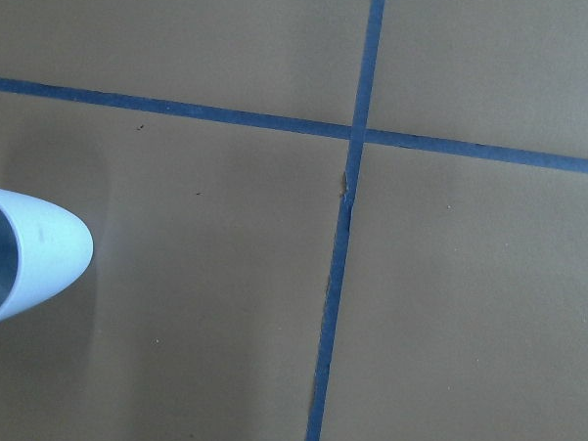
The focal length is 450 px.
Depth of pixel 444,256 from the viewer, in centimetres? approx. 33 centimetres
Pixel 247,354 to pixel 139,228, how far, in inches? approx. 5 inches
